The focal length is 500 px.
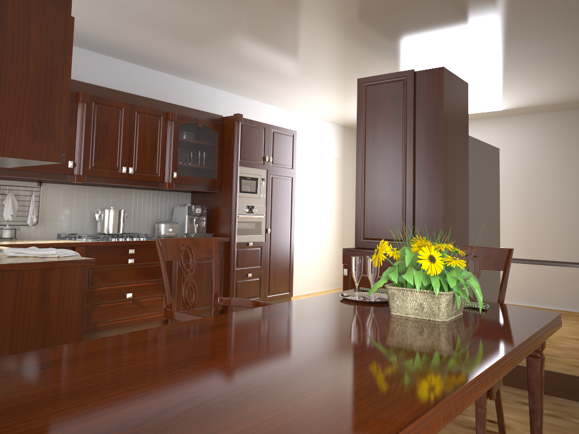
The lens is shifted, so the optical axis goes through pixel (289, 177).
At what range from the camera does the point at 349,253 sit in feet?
12.8

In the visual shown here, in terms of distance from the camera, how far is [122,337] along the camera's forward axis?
1129 mm

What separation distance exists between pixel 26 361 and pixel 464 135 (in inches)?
147

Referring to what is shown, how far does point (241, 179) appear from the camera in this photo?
5051 millimetres

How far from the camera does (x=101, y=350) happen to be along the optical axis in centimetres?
102

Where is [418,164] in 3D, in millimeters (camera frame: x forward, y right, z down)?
(3808, 984, -98)

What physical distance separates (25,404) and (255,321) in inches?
26.6

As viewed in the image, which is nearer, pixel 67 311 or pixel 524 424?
pixel 67 311

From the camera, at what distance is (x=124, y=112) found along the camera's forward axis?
4.12 meters

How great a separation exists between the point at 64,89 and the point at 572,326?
5.20 m

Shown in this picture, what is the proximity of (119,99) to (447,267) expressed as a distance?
3.35 metres

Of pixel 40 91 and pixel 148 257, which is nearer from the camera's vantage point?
pixel 40 91

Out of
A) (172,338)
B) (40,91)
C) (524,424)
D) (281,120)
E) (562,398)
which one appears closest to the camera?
(172,338)

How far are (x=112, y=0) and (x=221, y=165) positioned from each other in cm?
202

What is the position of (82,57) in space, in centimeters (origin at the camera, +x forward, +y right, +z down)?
(434, -179, -104)

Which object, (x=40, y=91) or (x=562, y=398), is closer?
(x=40, y=91)

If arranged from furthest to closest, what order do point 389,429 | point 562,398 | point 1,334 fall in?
point 562,398, point 1,334, point 389,429

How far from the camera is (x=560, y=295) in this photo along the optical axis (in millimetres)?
6104

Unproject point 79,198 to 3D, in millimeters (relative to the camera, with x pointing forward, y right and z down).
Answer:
(4275, -1797, 185)

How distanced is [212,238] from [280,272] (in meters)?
3.39

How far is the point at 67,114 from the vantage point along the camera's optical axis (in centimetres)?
233

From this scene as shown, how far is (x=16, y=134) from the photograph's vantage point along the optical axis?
214 centimetres

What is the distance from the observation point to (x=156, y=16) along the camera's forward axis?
11.7 feet
